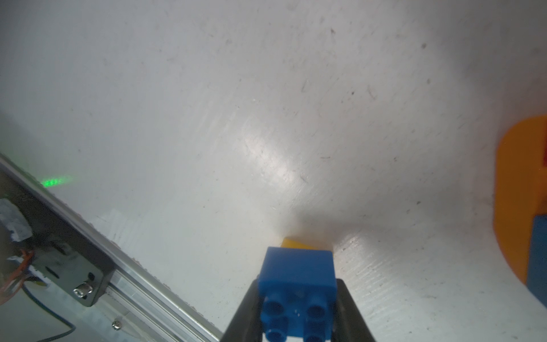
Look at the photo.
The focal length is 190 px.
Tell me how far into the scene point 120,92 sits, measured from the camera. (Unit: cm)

About 10.4 centimeters

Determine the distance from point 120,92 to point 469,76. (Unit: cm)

About 16.0 centimeters

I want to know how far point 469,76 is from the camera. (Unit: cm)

About 7.0 centimeters

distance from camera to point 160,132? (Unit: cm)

About 10.7 centimeters

